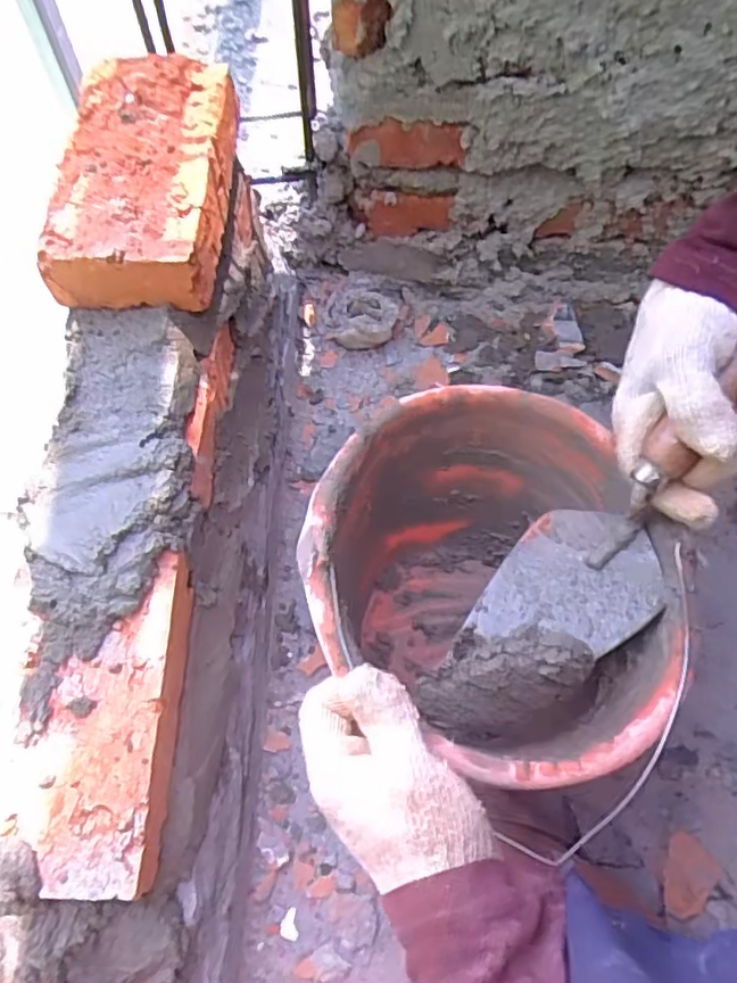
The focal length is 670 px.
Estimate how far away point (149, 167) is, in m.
0.44
